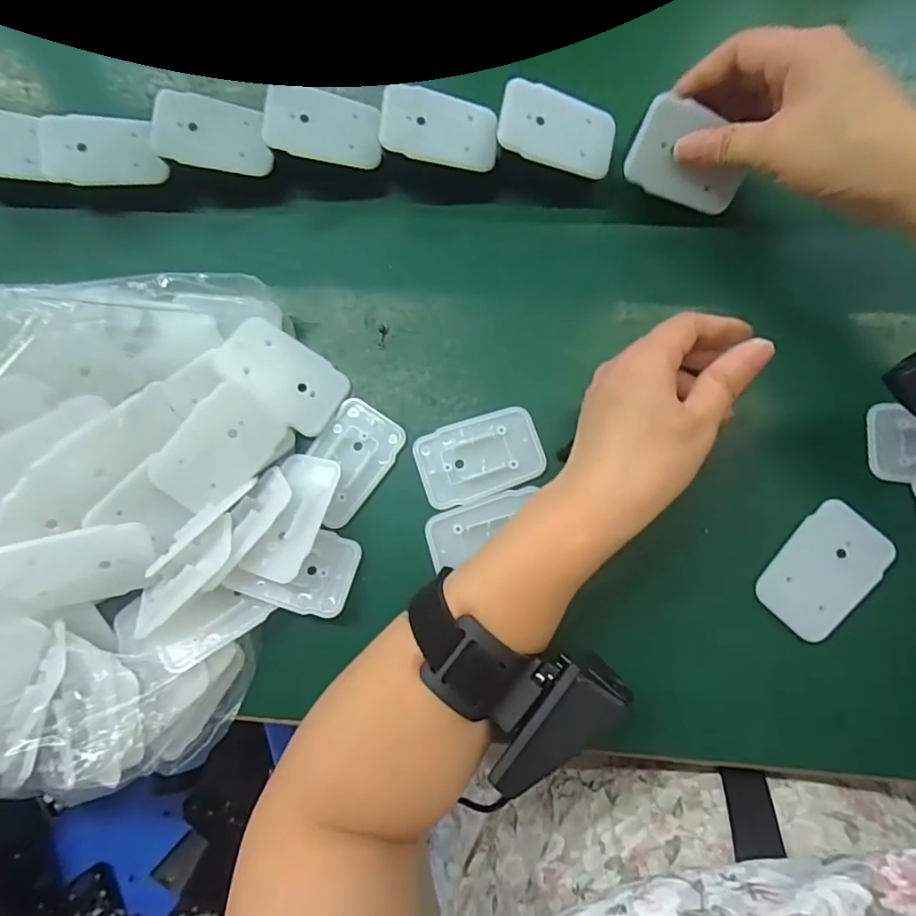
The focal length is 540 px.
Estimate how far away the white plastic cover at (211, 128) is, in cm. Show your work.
Opposite edges: (150, 133), (274, 155)
Actual span ~ 7.4 cm
Apparent span = sqrt((274 - 150)**2 + (155 - 133)**2) = 126 px
Depth = focal length * actual span / apparent span = 540 * 7.4 / 126 = 31.7 cm
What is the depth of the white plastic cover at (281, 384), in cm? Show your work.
Opposite edges: (230, 337), (333, 413)
Actual span ~ 7.2 cm
Apparent span = sqrt((333 - 230)**2 + (413 - 337)**2) = 128 px
Depth = focal length * actual span / apparent span = 540 * 7.2 / 128 = 30.4 cm
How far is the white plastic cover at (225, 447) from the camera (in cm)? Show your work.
Opposite edges: (261, 401), (175, 500)
Actual span ~ 7.1 cm
Apparent span = sqrt((261 - 175)**2 + (500 - 401)**2) = 131 px
Depth = focal length * actual span / apparent span = 540 * 7.1 / 131 = 29.3 cm
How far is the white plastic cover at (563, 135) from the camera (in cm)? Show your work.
Opposite edges: (500, 111), (613, 146)
Actual span ~ 6.8 cm
Apparent span = sqrt((613 - 500)**2 + (146 - 111)**2) = 118 px
Depth = focal length * actual span / apparent span = 540 * 6.8 / 118 = 31.1 cm
